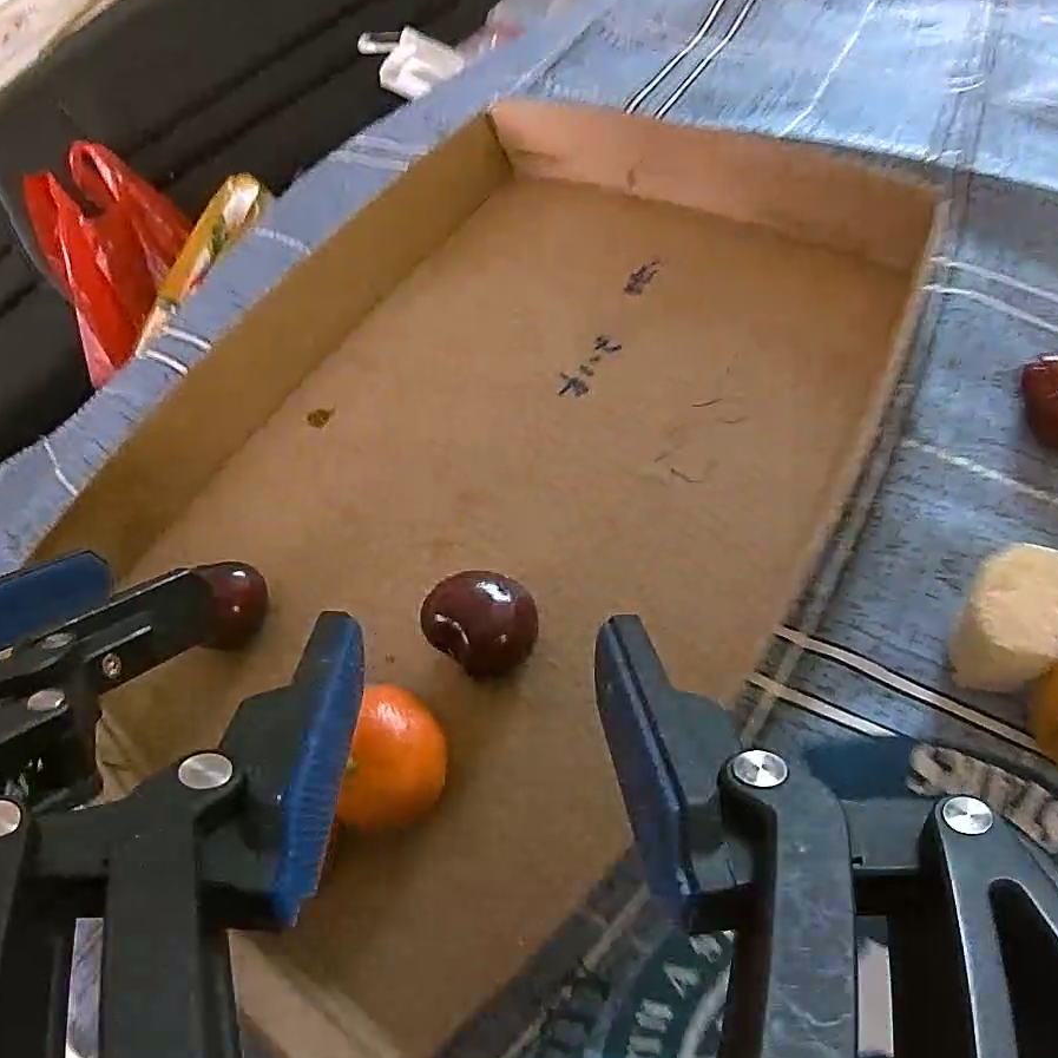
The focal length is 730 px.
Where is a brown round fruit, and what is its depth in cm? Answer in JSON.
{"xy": [481, 616], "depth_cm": 17.6}
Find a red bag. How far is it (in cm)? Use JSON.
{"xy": [113, 254], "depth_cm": 90.1}
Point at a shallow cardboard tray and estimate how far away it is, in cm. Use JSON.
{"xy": [599, 361], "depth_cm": 24.0}
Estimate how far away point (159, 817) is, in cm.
6.8
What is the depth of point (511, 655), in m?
0.176
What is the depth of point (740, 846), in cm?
6.9
